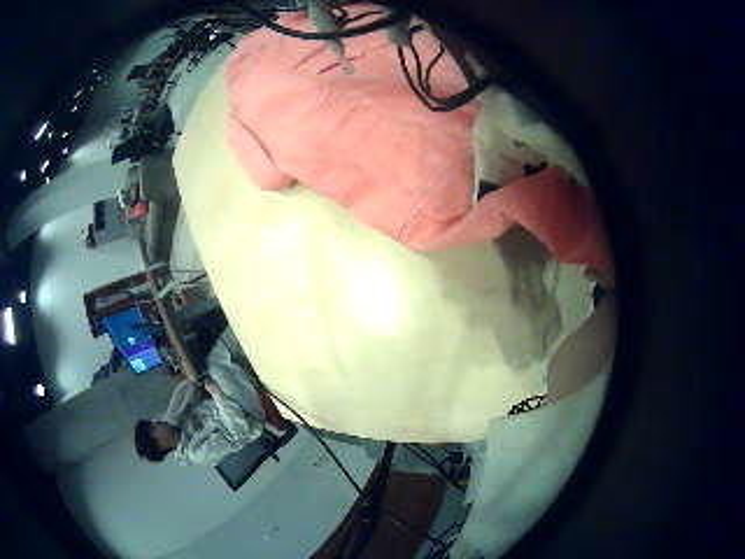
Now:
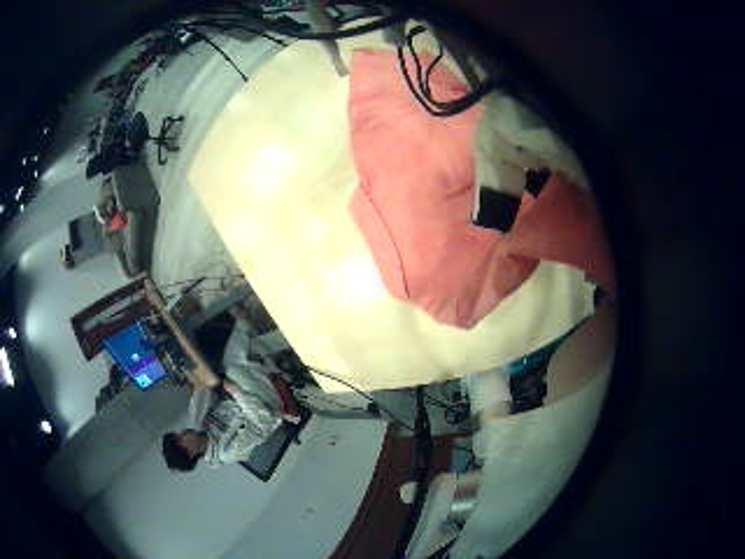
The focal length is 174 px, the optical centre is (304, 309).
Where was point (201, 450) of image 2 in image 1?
[173, 445]
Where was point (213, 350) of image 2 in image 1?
[200, 346]
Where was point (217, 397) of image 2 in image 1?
[201, 394]
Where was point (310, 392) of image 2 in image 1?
hidden
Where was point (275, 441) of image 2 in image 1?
[250, 452]
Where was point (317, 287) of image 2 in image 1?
[259, 279]
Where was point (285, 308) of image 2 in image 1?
[234, 306]
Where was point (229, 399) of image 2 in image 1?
[209, 399]
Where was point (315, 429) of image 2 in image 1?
[298, 447]
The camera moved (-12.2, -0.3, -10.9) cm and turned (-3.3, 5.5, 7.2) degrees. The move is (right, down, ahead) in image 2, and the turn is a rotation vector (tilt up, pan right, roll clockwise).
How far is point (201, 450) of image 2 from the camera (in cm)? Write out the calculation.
Match in image 1: (173, 445)
Lens distortion: too large to triangulate
Depth: about 77.0 cm
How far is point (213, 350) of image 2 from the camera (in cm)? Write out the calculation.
Match in image 1: (200, 346)
Lens distortion: too large to triangulate
Depth: about 138.3 cm
